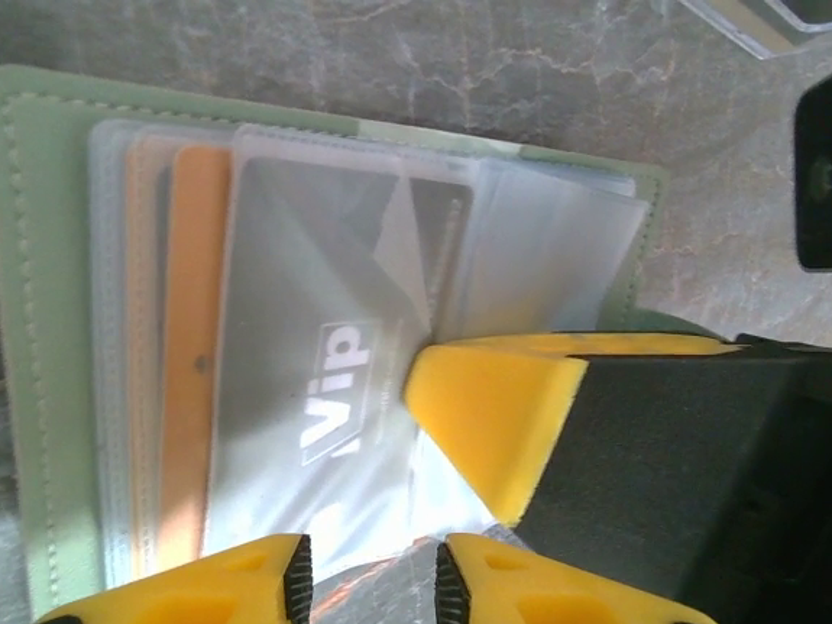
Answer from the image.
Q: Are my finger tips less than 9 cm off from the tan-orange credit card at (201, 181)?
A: yes
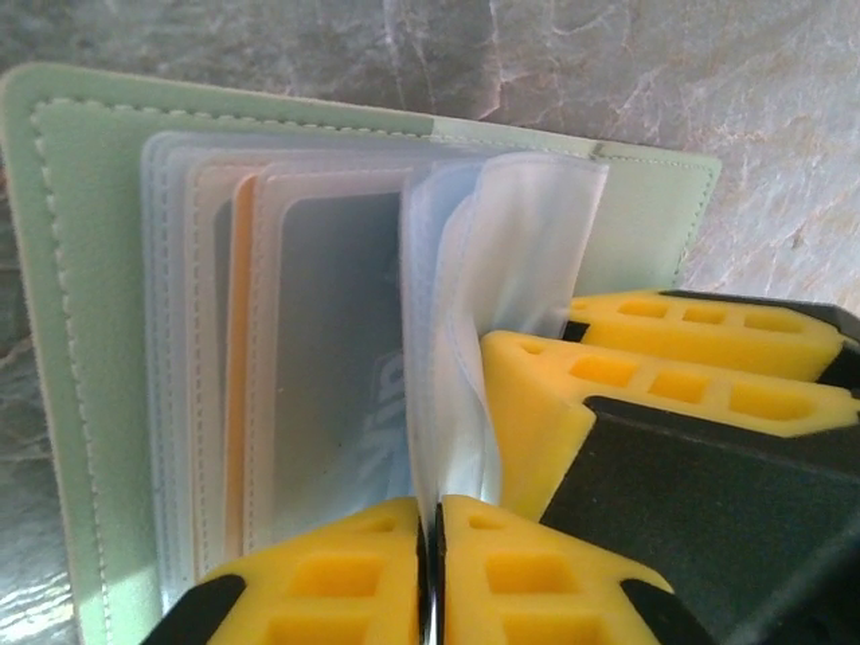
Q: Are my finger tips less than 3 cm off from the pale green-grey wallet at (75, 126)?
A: no
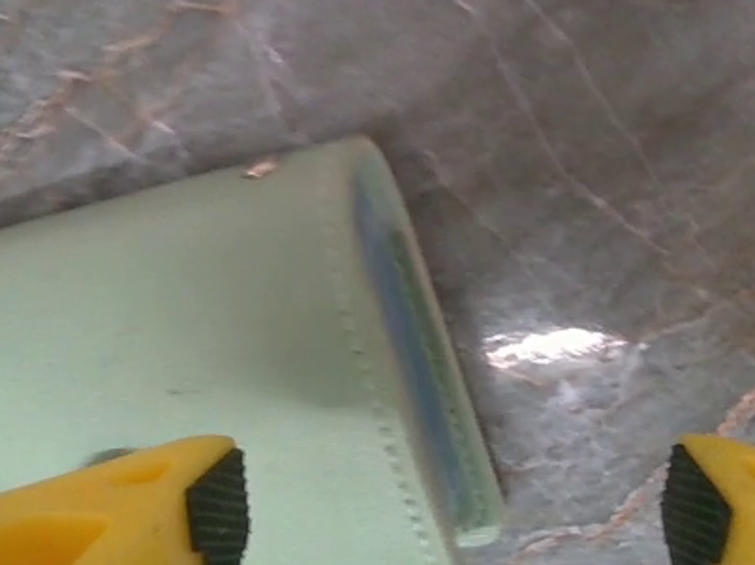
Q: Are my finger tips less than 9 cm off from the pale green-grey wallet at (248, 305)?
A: yes
